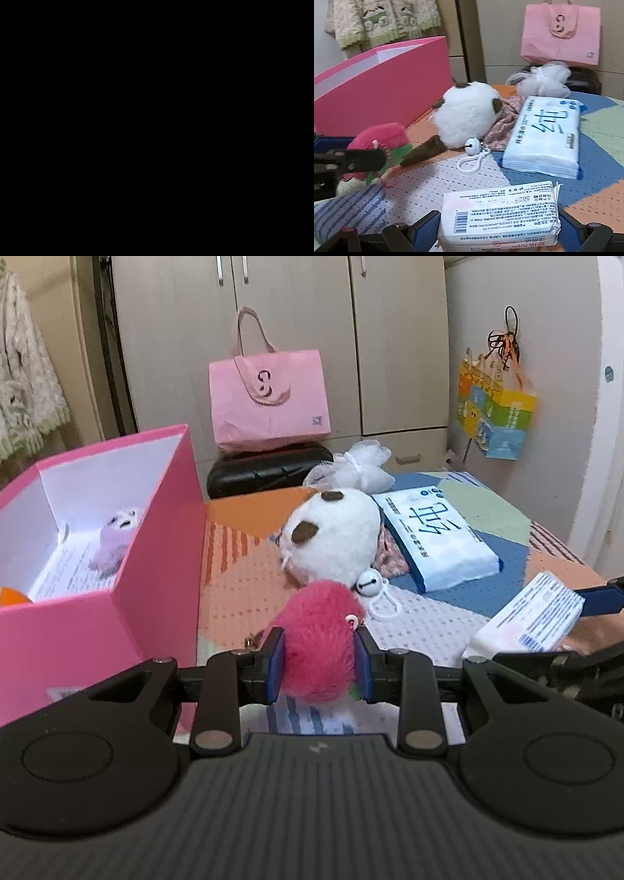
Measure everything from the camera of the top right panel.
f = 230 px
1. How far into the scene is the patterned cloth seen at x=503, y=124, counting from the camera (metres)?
Approximately 0.270 m
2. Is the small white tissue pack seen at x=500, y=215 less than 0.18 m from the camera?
Yep
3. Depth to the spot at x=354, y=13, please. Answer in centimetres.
Approximately 86.3 cm
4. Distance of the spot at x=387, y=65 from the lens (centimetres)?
Approximately 30.4 cm
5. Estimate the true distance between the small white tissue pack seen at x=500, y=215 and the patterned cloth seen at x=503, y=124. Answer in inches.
Approximately 6.2 in
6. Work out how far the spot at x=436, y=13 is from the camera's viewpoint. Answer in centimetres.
Approximately 114.1 cm
